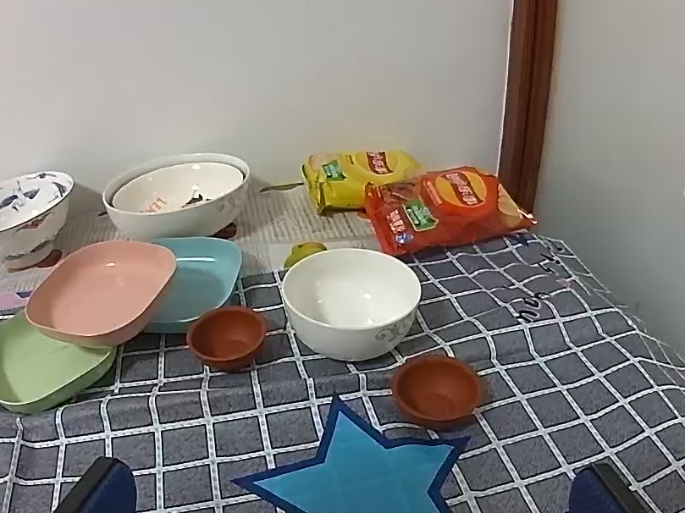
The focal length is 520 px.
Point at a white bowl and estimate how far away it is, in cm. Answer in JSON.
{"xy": [348, 300], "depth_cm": 50.3}
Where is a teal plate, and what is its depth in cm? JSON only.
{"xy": [202, 284], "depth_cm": 55.5}
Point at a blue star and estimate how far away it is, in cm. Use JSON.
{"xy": [367, 499], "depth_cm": 35.1}
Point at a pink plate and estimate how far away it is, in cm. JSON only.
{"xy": [98, 300], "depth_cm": 48.3}
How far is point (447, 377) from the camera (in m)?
0.424
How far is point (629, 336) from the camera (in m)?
0.480
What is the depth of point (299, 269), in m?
0.486
